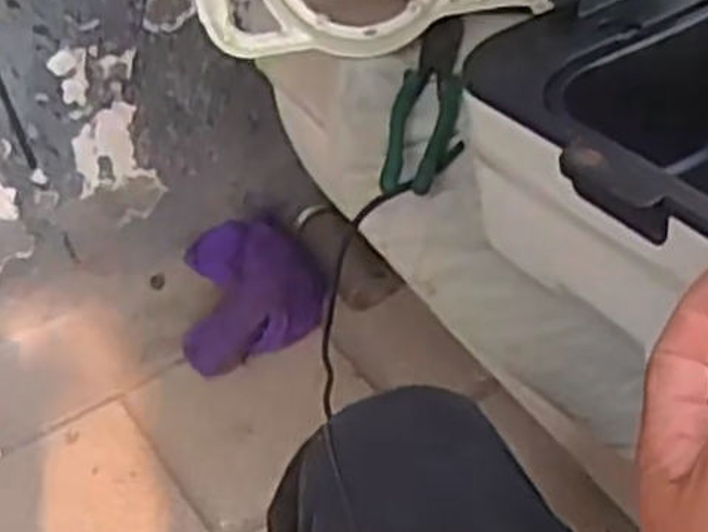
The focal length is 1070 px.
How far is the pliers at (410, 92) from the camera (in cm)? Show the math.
Edges: (445, 18), (414, 194)
True size across the line of sight ≈ 14.9 cm
Size in the image = √((445 − 414)² + (194 − 18)²) = 179 px
Distance = focal length × true size ÷ size in the image = 1070 × 14.9 ÷ 179 = 89.1 cm
